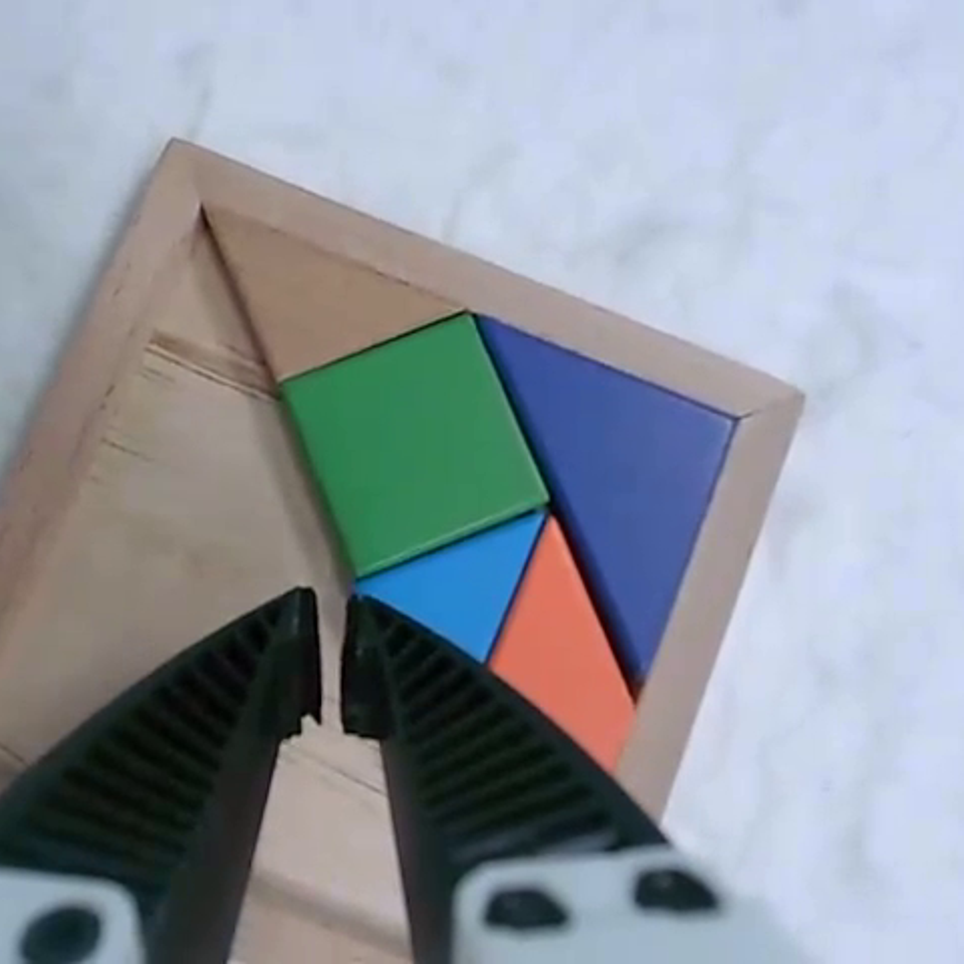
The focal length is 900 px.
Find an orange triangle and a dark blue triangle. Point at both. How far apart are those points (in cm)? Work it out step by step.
Orange triangle: pixel (569, 653), depth ≈ 14.1 cm
Dark blue triangle: pixel (619, 483), depth ≈ 14.5 cm
Difference in the image plane ≈ 2.8 cm
Depth difference = 14.5 - 14.1 = 0.4 cm
Total distance = √(difference in the image plane² + depth difference²) = √(2.8² + 0.4²) = 2.8 cm
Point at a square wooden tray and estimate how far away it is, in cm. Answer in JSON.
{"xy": [79, 432], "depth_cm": 15.0}
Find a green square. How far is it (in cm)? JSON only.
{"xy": [414, 440], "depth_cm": 14.6}
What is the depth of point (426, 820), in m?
0.09
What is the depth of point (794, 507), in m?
0.15
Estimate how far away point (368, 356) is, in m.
0.15
